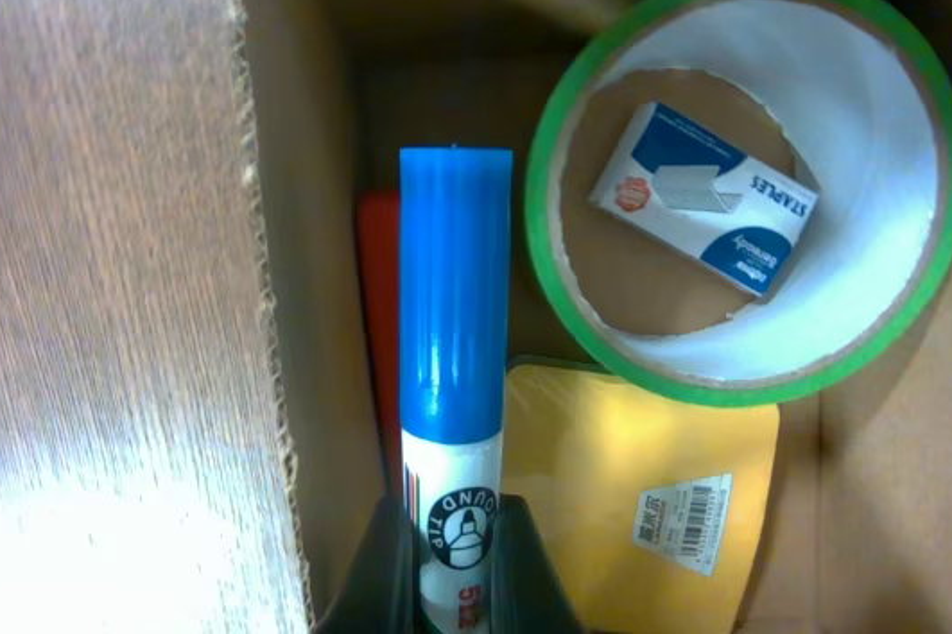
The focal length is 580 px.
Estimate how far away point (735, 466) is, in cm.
16.4
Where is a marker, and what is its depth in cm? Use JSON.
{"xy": [454, 178], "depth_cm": 7.0}
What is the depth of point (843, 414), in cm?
16.6
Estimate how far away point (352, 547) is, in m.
0.104
